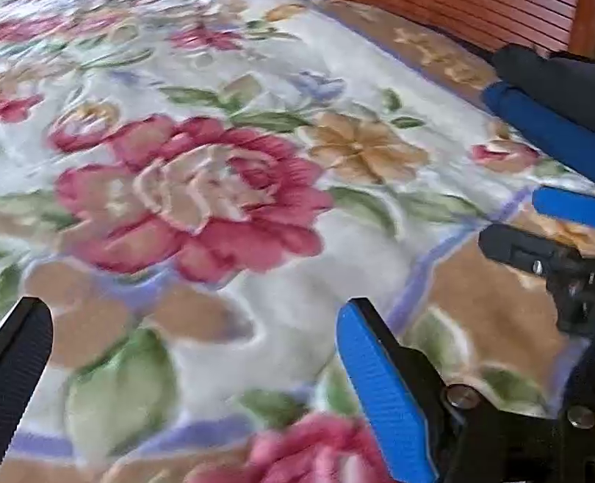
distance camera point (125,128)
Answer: 45.6 centimetres.
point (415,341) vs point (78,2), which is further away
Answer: Point (78,2).
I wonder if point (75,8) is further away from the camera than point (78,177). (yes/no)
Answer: Yes.
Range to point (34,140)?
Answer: 41.8 centimetres.
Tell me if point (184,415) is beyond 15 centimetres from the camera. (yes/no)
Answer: Yes.
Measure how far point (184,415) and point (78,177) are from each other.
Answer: 26.3 centimetres.
